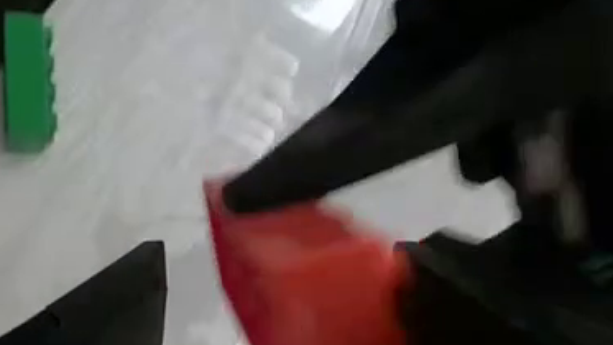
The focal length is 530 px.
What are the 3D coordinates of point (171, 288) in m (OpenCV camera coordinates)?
(-0.074, 0.063, 0.284)

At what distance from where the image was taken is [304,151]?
0.109m

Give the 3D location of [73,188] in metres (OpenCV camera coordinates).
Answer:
(-0.125, 0.008, 0.271)

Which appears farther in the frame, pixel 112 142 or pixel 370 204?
pixel 370 204

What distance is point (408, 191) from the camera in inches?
15.50

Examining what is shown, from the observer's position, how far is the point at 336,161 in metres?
0.109

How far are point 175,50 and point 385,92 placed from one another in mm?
238

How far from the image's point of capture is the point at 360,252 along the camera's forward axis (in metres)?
0.088

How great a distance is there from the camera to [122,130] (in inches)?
11.61

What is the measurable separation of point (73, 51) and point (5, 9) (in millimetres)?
42

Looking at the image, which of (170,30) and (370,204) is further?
(370,204)

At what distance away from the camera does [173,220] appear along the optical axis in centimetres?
29.6

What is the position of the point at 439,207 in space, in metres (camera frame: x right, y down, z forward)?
(0.094, 0.026, 0.404)

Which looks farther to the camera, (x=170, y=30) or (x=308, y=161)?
(x=170, y=30)

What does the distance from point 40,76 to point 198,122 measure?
0.329 ft

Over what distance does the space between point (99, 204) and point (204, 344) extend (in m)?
0.095

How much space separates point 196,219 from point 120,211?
0.044 m

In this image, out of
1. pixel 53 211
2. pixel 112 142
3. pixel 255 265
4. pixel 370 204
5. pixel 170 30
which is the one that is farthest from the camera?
pixel 370 204

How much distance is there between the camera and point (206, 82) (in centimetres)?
33.3

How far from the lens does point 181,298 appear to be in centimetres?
28.5

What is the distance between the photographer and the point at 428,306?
0.093 metres

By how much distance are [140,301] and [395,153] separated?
0.192ft

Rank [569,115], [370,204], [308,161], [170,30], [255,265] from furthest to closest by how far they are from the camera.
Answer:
[370,204] > [170,30] > [569,115] > [308,161] > [255,265]
